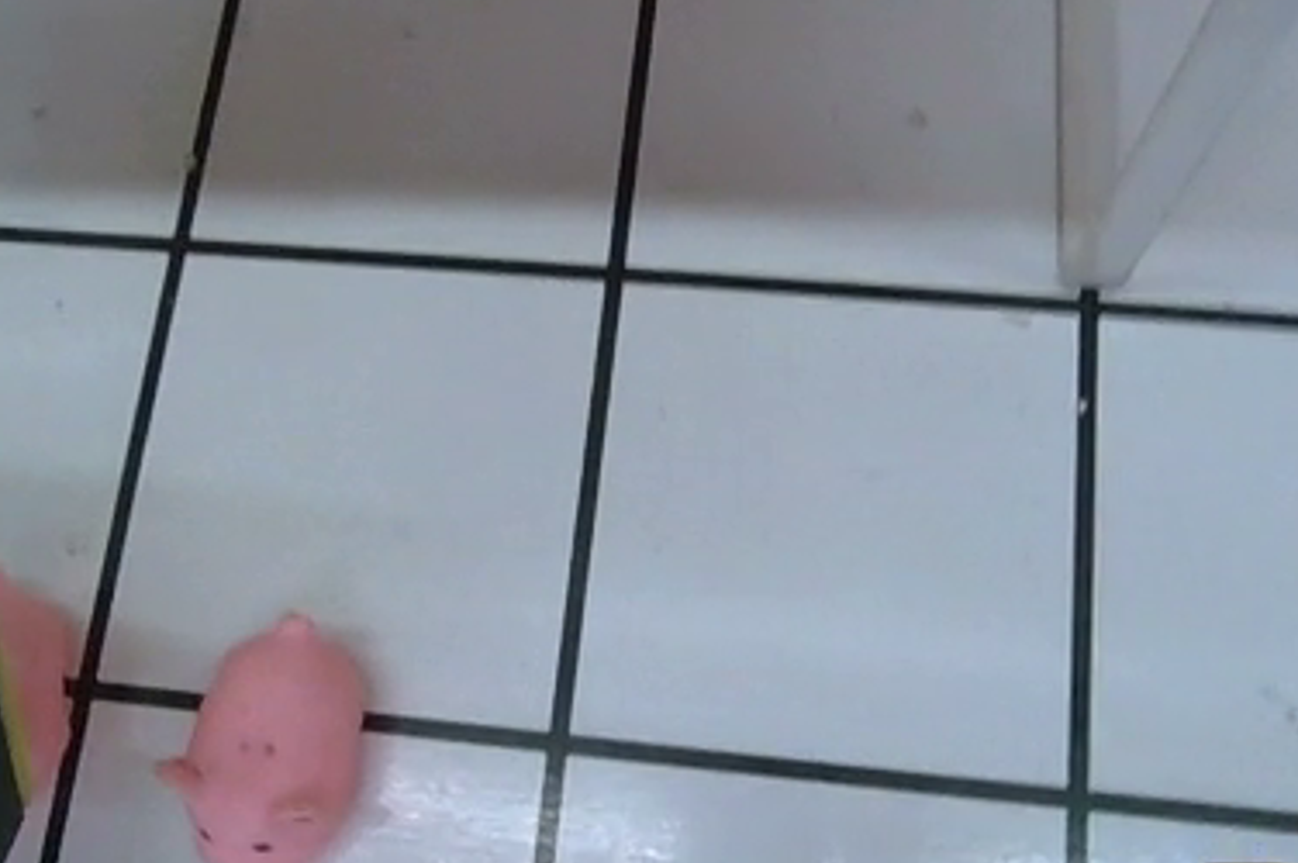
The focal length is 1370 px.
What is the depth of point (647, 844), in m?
0.26
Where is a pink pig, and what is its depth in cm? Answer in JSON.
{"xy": [277, 747], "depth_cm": 24.9}
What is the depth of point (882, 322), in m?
0.29
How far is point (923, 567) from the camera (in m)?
0.27
